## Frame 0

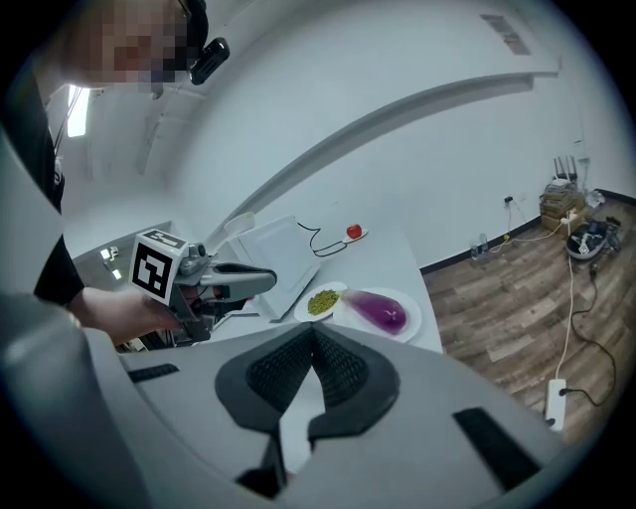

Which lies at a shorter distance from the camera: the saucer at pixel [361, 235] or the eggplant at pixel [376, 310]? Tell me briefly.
The eggplant is closest.

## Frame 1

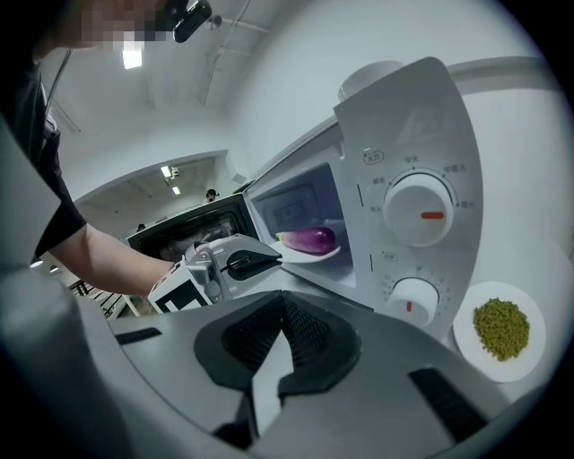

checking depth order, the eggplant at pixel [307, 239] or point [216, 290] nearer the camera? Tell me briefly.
Point [216, 290] is closer to the camera.

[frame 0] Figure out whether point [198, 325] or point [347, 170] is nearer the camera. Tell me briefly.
Closer: point [198, 325]

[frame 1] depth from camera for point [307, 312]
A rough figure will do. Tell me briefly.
Around 7 cm.

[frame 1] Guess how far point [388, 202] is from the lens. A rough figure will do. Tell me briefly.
Somewhere near 7 cm.

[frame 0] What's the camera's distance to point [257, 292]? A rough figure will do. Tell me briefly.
It's about 20 cm away.

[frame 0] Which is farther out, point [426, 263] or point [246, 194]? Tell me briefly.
Point [246, 194] is deeper.

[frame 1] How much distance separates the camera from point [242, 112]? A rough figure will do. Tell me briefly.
Around 173 cm.

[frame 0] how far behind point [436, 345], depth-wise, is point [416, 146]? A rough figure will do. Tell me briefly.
By about 79 cm.

